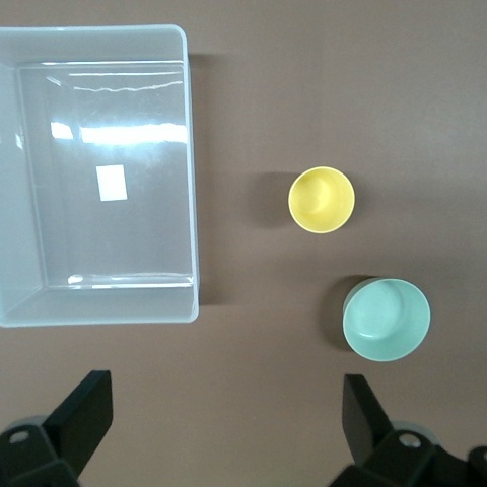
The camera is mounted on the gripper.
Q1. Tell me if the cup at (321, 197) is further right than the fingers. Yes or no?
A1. Yes.

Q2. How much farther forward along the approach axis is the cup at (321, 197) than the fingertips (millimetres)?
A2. 378 millimetres.

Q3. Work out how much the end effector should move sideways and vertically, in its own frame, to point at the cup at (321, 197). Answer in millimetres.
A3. 102 millimetres right, 98 millimetres up.

